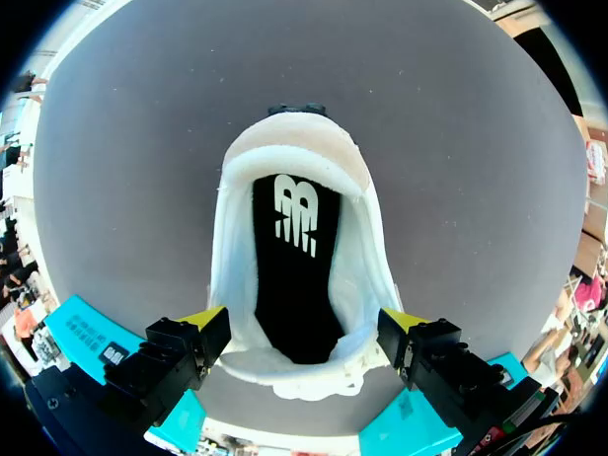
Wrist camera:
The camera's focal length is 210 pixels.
The real-world distance between the matt black insole at x=291, y=297 and the counter at x=464, y=138 is approximately 0.23 m.
The real-world distance between pixel x=320, y=97 and pixel x=300, y=89 is approximately 0.02 m.
The real-world distance between pixel x=343, y=104 and pixel x=409, y=290 is approximately 0.20 m.
The real-world distance between pixel x=165, y=300 and pixel x=155, y=91 is approximately 0.26 m.
From the viewpoint of this photo, the counter at x=464, y=138 is 0.15 m away.
Along the optical axis, the matt black insole at x=291, y=297 lies beyond pixel x=227, y=237 by 0.04 m.
The picture puts pixel x=320, y=97 at a depth of 0.15 m.
Depth comparison of pixel x=409, y=290 and pixel x=343, y=104: the farther is pixel x=409, y=290.
